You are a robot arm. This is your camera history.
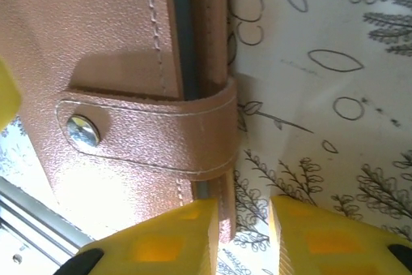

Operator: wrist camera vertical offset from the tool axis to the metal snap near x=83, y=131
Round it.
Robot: 0.03 metres up
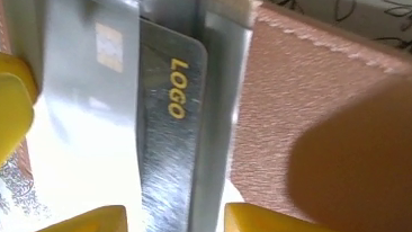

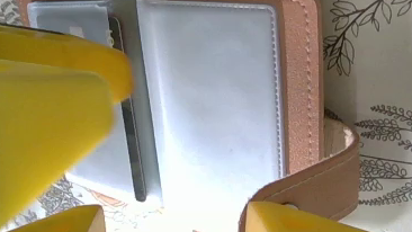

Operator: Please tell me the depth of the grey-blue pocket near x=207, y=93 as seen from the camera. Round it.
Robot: roughly 0.16 metres
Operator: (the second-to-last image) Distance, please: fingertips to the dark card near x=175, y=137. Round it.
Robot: roughly 0.02 metres
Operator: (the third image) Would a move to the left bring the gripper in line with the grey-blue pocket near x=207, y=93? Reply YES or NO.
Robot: NO
